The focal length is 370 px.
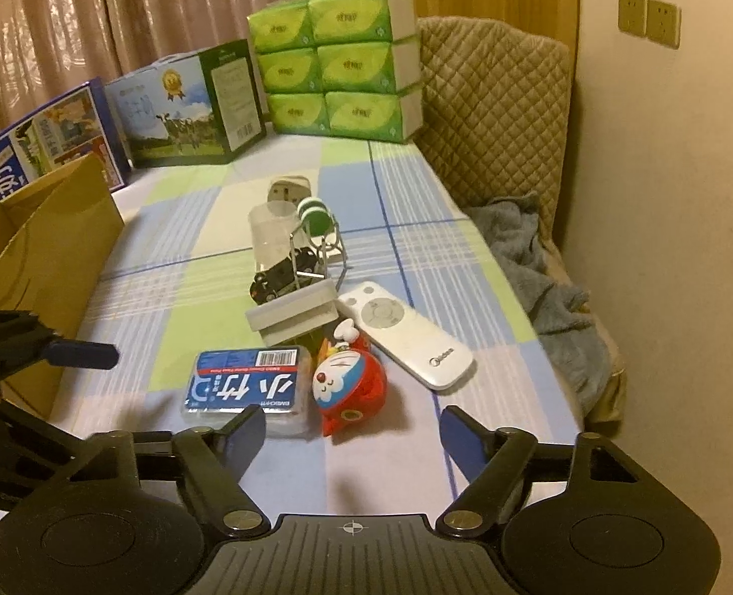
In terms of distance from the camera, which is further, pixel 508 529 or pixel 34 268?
pixel 34 268

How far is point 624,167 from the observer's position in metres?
0.631

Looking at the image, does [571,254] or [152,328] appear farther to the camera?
[571,254]

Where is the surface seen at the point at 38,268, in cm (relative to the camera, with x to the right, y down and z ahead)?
(-31.7, -3.5, 26.2)

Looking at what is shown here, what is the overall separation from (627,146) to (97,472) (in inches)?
35.05

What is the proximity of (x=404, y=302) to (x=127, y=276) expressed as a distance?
32.1 cm

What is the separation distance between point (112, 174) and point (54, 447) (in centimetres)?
63.2

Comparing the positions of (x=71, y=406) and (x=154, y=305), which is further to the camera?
(x=154, y=305)

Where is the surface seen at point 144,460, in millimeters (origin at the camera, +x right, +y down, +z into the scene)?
(-53, 39, 73)

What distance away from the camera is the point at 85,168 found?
36.5cm

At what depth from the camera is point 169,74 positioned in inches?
18.35

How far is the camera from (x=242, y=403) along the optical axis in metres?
0.216

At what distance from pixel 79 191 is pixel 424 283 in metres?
0.419

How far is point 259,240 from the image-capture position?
38.5 cm

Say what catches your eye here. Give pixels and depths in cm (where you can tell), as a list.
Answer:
- green-and-white roll [316,214]: 37.7 cm
- wire stand [321,256]
- grey towel [539,276]: 65.1 cm
- quilted chair [494,115]: 69.2 cm
- white remote [404,335]: 26.9 cm
- grey square lidded box [293,315]: 24.9 cm

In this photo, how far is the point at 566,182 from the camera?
86.1cm

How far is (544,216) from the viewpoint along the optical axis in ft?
2.725

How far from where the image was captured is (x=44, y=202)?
276 mm
